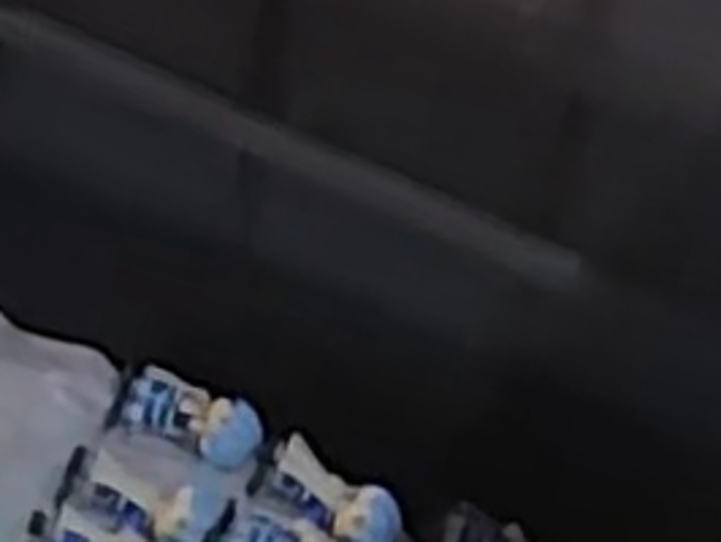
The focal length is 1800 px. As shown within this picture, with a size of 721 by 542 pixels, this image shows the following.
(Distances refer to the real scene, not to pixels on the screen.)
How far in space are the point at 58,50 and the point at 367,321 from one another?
17.5cm

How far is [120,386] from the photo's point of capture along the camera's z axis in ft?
2.495

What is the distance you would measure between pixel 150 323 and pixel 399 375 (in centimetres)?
11.3

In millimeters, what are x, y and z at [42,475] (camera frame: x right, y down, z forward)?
(-129, 83, 725)

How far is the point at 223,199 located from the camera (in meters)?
0.747

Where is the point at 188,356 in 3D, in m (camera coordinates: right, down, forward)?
(-0.073, 0.036, 0.762)

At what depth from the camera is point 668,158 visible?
66.1 cm

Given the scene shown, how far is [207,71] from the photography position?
29.29 inches

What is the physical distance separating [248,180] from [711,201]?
0.191 meters

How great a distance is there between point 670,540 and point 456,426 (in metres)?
0.095

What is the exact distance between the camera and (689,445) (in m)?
0.688

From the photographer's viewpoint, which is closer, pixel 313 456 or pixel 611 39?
pixel 611 39

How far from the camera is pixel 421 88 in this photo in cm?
69.5

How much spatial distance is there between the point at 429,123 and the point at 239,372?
0.137m

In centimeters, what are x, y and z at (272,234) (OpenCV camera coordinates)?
(-3.7, -1.5, 74.5)

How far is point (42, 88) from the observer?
0.759m

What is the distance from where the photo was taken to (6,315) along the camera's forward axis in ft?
2.544

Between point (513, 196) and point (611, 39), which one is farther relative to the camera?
point (513, 196)

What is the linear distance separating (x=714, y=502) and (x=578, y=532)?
57 mm

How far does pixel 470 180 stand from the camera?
71.7 cm
